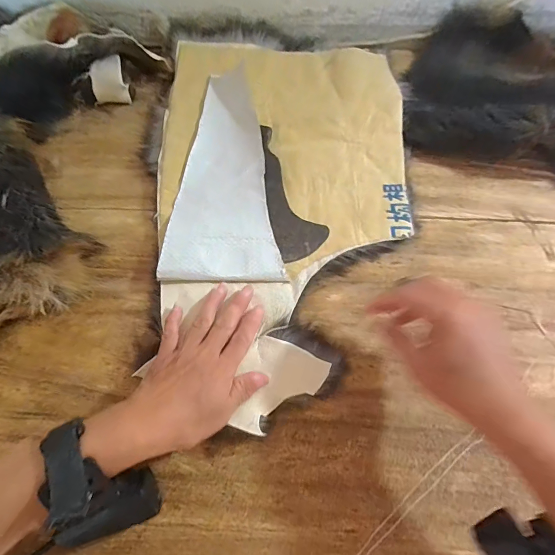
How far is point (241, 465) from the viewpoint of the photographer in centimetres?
28.7

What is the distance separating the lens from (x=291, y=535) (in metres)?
0.27

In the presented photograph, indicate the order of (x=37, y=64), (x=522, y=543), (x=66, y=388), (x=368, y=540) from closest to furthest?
(x=522, y=543), (x=368, y=540), (x=66, y=388), (x=37, y=64)

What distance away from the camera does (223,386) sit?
0.904ft

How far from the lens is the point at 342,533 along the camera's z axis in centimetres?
27.1

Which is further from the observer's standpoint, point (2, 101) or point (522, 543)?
point (2, 101)

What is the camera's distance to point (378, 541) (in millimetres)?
271

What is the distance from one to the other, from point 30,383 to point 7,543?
0.441 ft

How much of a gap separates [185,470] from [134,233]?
24.4 centimetres

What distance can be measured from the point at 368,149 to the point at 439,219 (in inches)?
4.39

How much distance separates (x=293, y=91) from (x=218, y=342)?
33.2 centimetres

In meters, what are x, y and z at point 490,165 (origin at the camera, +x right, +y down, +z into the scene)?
(0.244, -0.127, 0.437)

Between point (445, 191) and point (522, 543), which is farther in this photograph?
point (445, 191)

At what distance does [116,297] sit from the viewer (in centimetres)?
34.5

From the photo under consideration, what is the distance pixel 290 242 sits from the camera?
37.3 cm

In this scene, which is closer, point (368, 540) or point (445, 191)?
point (368, 540)

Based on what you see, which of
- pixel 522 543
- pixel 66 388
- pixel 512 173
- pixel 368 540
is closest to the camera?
pixel 522 543

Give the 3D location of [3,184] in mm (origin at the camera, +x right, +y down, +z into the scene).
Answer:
(-271, -91, 340)

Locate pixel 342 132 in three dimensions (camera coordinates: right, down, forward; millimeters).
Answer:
(74, -166, 428)

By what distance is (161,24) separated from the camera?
0.48 m

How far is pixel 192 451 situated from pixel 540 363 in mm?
325

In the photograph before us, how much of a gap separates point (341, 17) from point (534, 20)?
0.24m

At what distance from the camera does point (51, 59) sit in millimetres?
378
